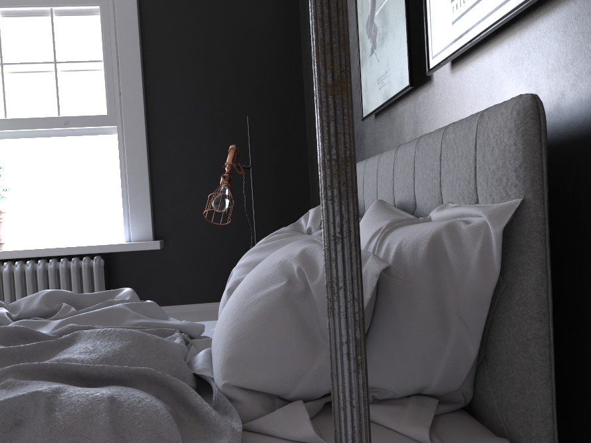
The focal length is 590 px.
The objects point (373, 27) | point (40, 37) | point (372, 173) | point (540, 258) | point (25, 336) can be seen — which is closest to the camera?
point (540, 258)

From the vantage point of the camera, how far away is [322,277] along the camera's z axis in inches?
54.1

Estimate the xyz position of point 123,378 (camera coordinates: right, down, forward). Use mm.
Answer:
(-436, 399, 1486)

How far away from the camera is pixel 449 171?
1562mm

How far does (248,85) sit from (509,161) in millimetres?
4207

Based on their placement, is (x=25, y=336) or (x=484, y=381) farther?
(x=25, y=336)

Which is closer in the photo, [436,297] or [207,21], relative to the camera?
[436,297]

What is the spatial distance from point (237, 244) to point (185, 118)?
119cm

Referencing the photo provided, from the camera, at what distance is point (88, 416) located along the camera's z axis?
48.8 inches

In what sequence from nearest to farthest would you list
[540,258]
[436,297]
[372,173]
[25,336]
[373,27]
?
[540,258] < [436,297] < [25,336] < [372,173] < [373,27]

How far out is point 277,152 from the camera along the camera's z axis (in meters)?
5.27

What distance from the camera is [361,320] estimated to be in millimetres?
518

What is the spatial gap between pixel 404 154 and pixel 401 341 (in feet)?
2.61

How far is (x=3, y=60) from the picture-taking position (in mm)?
4911

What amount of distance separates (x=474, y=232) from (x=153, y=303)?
144 centimetres

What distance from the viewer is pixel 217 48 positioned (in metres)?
5.20

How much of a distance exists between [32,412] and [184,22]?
14.7 ft

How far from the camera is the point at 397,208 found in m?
1.87

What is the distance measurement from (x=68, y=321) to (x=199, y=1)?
384 centimetres

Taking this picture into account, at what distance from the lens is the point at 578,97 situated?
4.17ft

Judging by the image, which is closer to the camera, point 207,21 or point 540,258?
point 540,258

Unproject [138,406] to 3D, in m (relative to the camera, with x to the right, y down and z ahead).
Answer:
(-0.35, 0.41, 1.29)

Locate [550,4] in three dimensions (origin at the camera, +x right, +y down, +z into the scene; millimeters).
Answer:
(581, -494, 1361)
